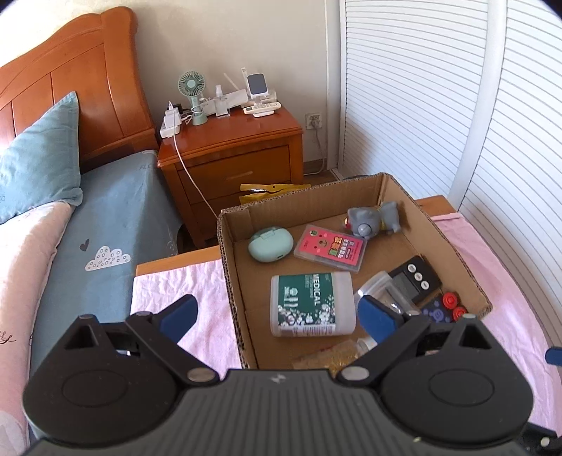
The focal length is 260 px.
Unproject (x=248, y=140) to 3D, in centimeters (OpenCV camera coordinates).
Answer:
(-8.9, -29.6, 77.2)

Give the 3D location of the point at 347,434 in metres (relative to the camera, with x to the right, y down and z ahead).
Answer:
(0.014, 0.039, 0.039)

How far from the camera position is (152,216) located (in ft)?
2.218

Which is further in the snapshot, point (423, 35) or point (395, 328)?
point (423, 35)

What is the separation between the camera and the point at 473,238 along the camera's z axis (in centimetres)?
34.8

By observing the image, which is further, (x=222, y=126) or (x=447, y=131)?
(x=222, y=126)

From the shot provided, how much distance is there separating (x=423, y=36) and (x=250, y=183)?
2.484ft

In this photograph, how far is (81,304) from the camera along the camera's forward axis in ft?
1.401

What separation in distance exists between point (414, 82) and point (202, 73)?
80.6cm

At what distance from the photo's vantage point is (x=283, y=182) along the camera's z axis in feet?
3.100

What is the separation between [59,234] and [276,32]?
109.3 cm

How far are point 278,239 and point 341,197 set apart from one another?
11.6 centimetres

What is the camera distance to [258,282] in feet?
1.074

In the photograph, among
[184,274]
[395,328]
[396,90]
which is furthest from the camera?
[396,90]

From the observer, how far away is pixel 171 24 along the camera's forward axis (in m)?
0.709

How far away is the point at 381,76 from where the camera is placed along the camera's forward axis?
0.766 m

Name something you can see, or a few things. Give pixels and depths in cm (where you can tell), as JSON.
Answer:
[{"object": "wooden nightstand", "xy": [228, 154], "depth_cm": 78.9}, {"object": "green medical bottle", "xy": [310, 303], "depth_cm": 24.7}, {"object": "grey elephant toy", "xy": [373, 220], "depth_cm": 32.1}, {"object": "pink card box", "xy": [329, 248], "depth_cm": 33.8}, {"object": "pale green oval case", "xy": [271, 243], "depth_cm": 33.7}, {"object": "blue pillow", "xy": [36, 174]}]

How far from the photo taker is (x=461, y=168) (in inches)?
20.89
